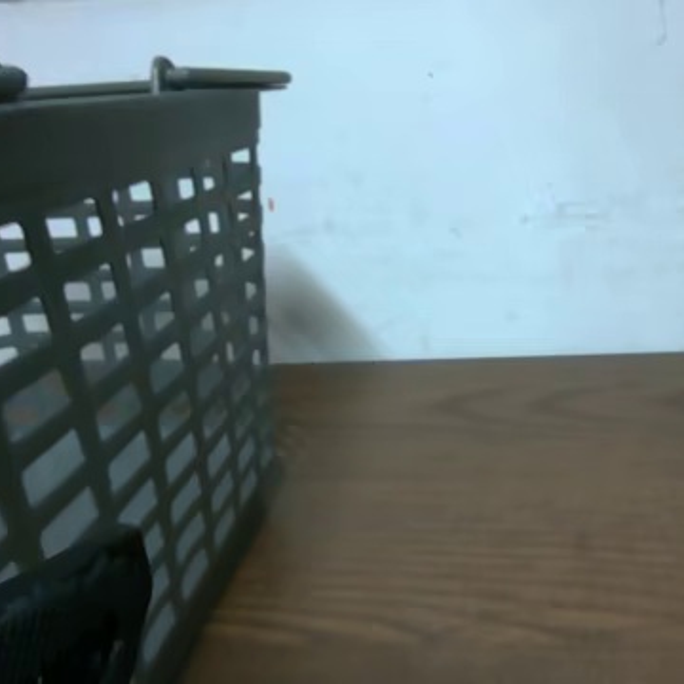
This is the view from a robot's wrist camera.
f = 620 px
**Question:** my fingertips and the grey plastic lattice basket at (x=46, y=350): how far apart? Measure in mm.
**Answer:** I estimate 157mm.

